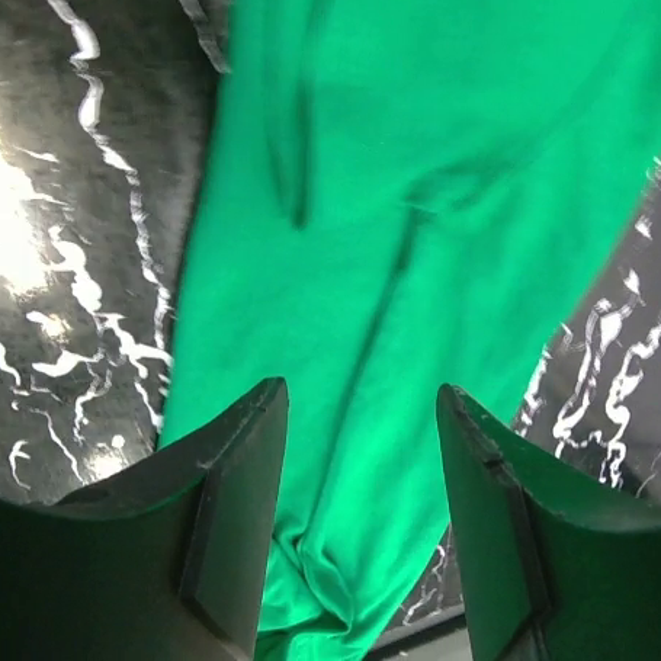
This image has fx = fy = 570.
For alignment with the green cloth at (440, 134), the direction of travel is right.
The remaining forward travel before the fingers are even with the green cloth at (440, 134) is 11 cm.
